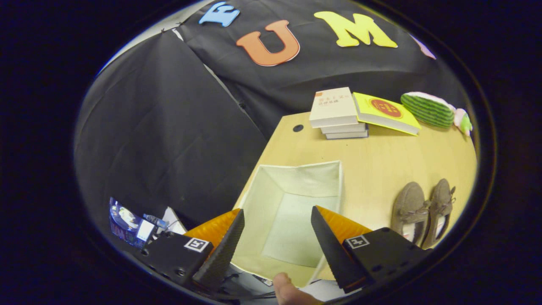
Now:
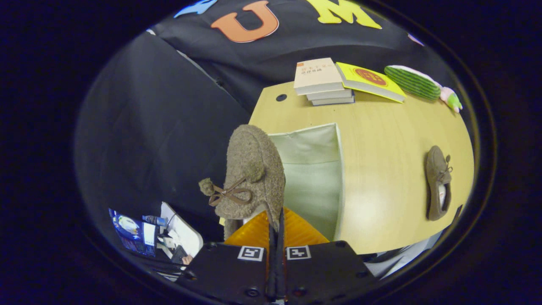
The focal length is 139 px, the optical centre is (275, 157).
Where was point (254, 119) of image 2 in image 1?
[269, 149]
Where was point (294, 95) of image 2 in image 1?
[310, 127]
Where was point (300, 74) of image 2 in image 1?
[317, 105]
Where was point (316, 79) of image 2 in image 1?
[331, 111]
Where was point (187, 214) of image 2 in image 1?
[189, 222]
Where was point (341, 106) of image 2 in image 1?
[353, 141]
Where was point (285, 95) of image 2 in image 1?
[302, 126]
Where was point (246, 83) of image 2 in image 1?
[267, 109]
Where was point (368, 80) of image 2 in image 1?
[383, 112]
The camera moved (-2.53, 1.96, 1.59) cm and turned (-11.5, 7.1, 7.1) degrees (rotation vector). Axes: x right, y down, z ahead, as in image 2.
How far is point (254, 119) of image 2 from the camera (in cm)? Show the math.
Same point in image 1: (269, 149)
Lens distortion: too large to triangulate
Depth by eye ~ 62.6 cm
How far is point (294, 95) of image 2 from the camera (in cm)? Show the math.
Same point in image 1: (310, 127)
Lens distortion: too large to triangulate
Depth by eye ~ 57.9 cm
